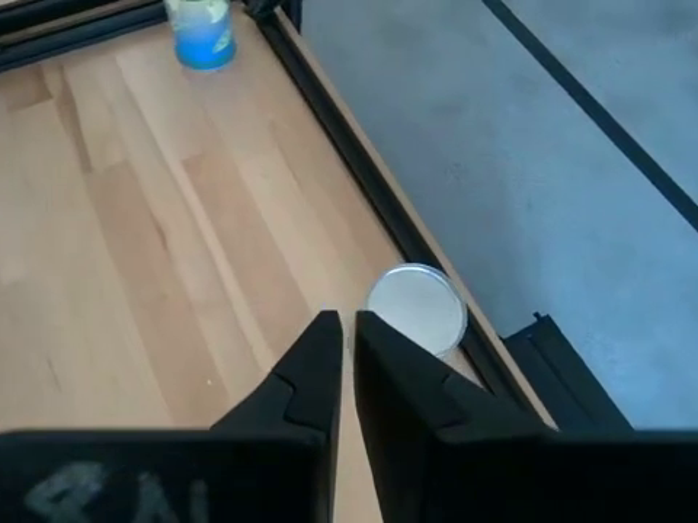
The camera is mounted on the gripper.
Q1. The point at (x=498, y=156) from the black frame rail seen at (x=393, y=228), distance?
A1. The segment joining the point at (x=498, y=156) and the black frame rail seen at (x=393, y=228) has a length of 121.2 centimeters.

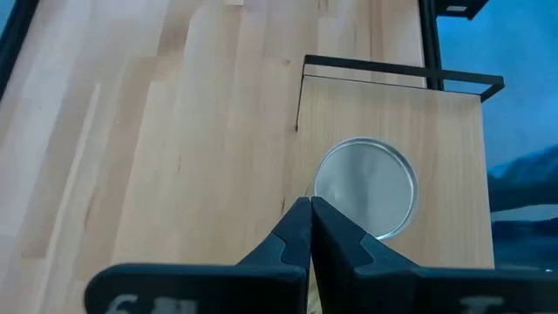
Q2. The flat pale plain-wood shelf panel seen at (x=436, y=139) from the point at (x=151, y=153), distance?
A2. The segment joining the flat pale plain-wood shelf panel seen at (x=436, y=139) and the point at (x=151, y=153) has a length of 39.7 centimeters.

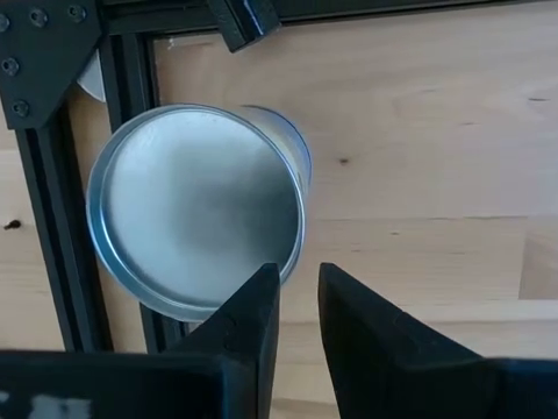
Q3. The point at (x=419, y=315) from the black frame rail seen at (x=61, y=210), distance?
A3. The segment joining the point at (x=419, y=315) and the black frame rail seen at (x=61, y=210) has a length of 21.1 centimeters.

